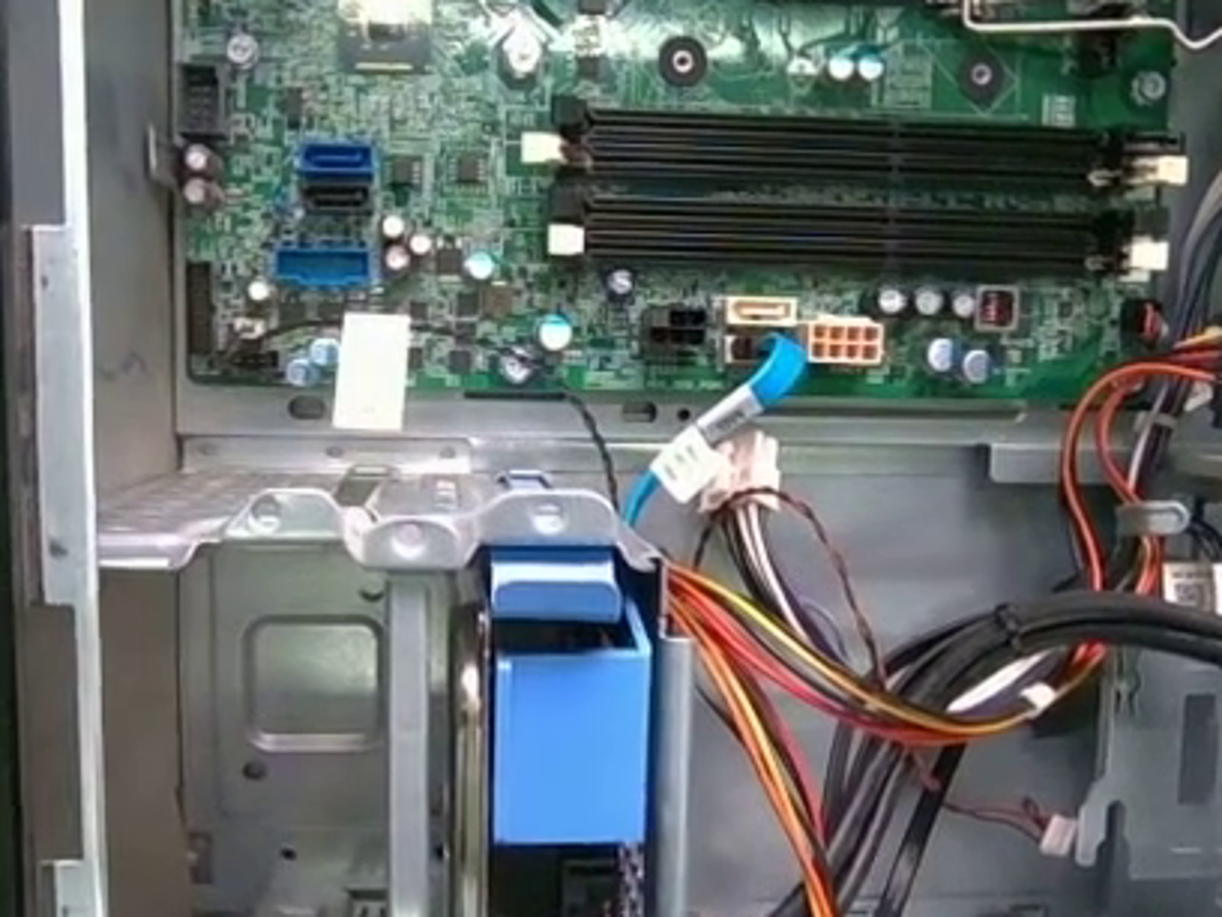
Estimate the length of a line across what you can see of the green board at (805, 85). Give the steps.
True size ≈ 23.2 cm
Edges: (218, 76), (1164, 91)
Size in pixels = sqrt((1164 - 218)^2 + (91 - 76)^2) = 946 px
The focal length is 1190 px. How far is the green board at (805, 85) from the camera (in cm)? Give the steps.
Distance = focal length * true size / size in pixels = 1190 * 23.2 / 946 = 29.2 cm
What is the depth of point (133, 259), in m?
0.250
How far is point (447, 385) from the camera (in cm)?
29.1
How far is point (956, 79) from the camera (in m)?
0.290
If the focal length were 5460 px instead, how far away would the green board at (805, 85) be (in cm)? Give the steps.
Distance = focal length * true size / size in pixels = 5460 * 23.2 / 946 = 133.9 cm
